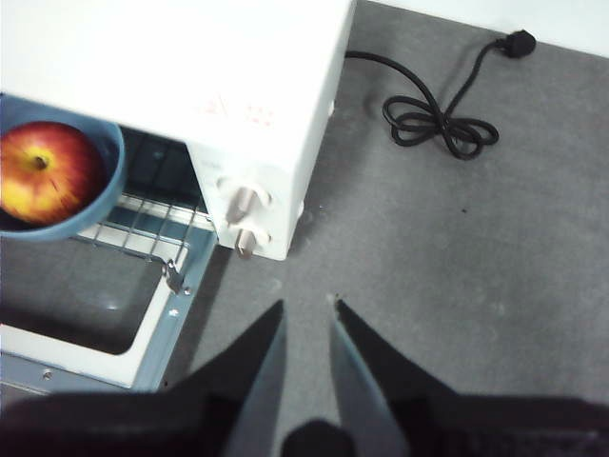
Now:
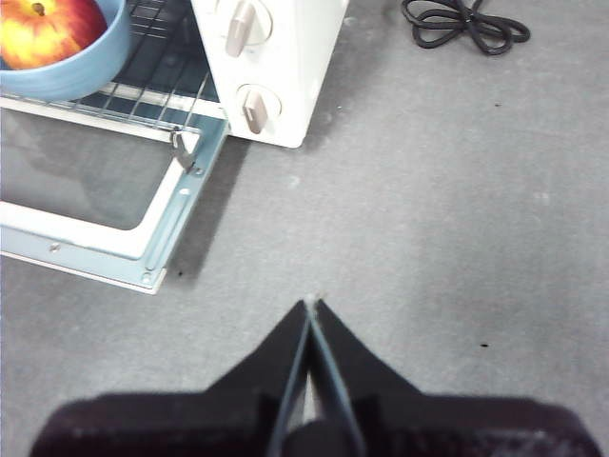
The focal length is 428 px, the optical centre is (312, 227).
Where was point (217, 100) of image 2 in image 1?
[206, 212]
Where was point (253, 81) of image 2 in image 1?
[246, 223]
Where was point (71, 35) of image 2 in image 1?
[71, 191]
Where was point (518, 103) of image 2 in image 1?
[483, 209]
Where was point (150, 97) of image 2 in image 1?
[140, 208]
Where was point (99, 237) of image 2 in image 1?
[92, 362]
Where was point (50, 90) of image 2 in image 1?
[49, 240]
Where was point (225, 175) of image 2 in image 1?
[210, 277]
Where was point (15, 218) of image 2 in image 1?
[7, 339]
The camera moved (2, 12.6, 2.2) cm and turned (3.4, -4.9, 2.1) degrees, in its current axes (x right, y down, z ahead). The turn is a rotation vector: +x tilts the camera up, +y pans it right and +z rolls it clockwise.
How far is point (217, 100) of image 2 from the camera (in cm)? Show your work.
In image 1: (206, 212)
Lens distortion: small
With the camera's turn undone = (206, 212) rotated by (-3.4, 4.9, -2.1) degrees = (244, 241)
Disparity in y = 241 - 100 = 141 px
Pixels from centre = 241 - 227 = 14 px
Depth = (focal length * move down - pixels from centre * move ahead) / disparity = (428 * 12.6 - 14 * 2.2) / 141 = (5392.8 - 30.8) / 141 = 5362 / 141 = 38.0 cm
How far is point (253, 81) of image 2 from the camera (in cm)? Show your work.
In image 1: (246, 223)
Lens distortion: small
With the camera's turn undone = (246, 223) rotated by (-3.4, 4.9, -2.1) degrees = (283, 250)
Disparity in y = 250 - 81 = 169 px
Pixels from centre = 250 - 227 = 23 px
Depth = (focal length * move down - pixels from centre * move ahead) / disparity = (428 * 12.6 - 23 * 2.2) / 169 = (5392.8 - 50.6) / 169 = 5342.2 / 169 = 31.6 cm
